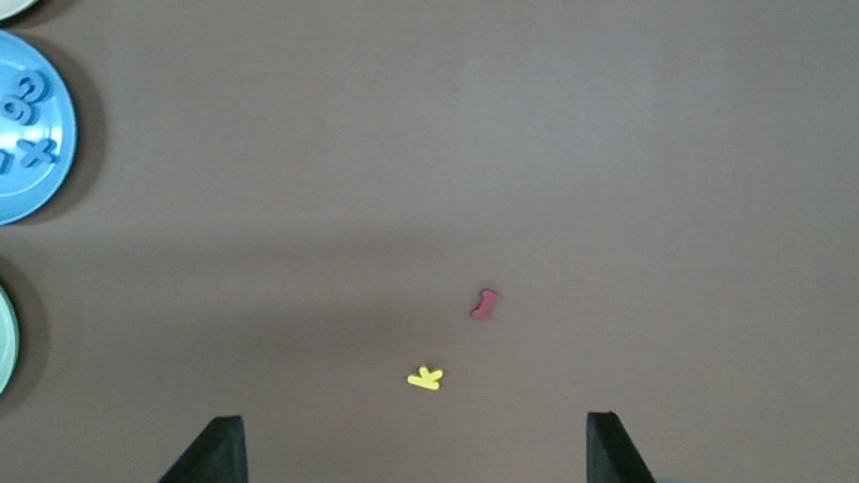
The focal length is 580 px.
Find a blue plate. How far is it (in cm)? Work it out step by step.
Position in the image: (24, 119)
Edges: (24, 42), (24, 216)
Span in the image = 216 - 42 = 174 px
True span: about 17.4 cm
Depth = focal length * true span / span in the image = 580 * 17.4 / 174 = 58.0 cm
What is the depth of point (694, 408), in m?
0.619
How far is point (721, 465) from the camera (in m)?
0.624
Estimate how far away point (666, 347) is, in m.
0.614
